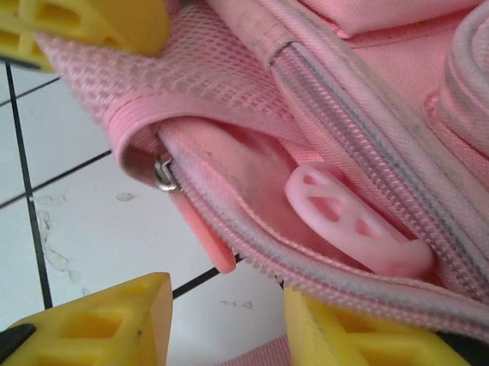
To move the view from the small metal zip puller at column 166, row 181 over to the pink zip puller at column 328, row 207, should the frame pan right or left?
right

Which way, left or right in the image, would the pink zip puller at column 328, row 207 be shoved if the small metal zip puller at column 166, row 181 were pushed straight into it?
right

